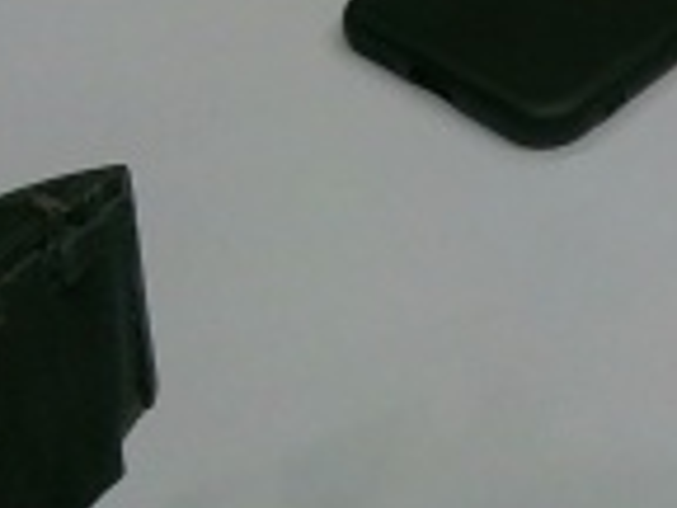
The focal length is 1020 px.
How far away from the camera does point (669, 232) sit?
0.673ft

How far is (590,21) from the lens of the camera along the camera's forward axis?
24.5cm

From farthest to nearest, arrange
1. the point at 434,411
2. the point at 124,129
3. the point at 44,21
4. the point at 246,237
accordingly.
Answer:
the point at 44,21 > the point at 124,129 > the point at 246,237 > the point at 434,411

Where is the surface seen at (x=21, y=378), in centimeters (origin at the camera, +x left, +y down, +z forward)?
(2.1, 0.8, 7.8)

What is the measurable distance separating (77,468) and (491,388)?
0.112 metres

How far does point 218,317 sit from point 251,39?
0.094 metres

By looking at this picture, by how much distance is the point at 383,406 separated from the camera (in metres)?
0.188

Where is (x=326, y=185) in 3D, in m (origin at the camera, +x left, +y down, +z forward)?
(0.002, -0.015, 0.231)

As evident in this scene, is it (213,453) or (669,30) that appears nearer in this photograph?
(213,453)

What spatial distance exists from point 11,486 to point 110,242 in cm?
2.0

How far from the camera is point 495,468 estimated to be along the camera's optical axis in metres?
0.175

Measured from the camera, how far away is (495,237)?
0.212m

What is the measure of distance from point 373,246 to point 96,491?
132mm

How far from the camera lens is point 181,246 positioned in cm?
22.4

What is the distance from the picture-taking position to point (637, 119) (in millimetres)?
231

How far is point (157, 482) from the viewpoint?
18.5 cm

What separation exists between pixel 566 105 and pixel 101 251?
0.521ft

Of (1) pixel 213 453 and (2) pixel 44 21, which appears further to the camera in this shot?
(2) pixel 44 21

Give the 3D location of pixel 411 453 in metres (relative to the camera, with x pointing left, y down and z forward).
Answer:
(-0.013, 0.034, 0.180)

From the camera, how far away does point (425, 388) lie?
0.189 m

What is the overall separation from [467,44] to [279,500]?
0.393 ft

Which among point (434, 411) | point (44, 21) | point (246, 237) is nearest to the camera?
point (434, 411)

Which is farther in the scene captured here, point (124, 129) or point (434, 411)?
point (124, 129)
